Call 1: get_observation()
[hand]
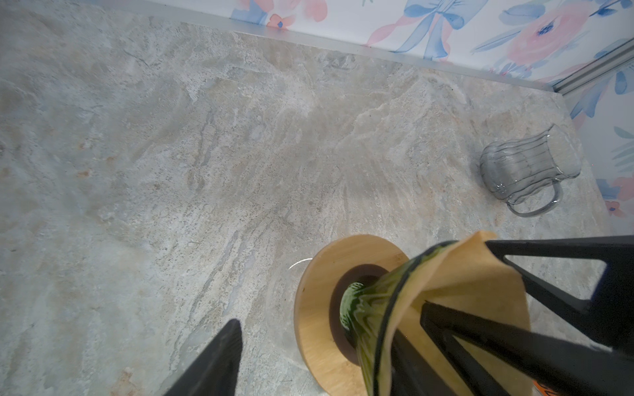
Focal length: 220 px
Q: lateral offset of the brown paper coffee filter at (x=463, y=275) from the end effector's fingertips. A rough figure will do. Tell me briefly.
8 cm to the right to line up with the brown paper coffee filter at (x=463, y=275).
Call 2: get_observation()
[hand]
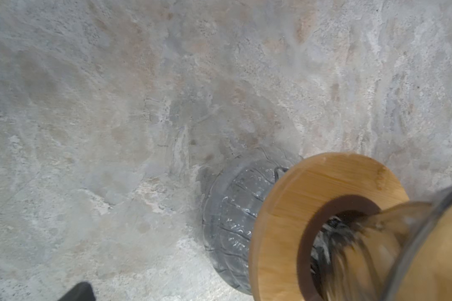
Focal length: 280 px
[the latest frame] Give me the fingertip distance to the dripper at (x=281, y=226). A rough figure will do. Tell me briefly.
About 5 cm.
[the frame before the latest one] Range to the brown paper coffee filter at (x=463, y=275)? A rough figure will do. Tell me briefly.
It's 11 cm away.
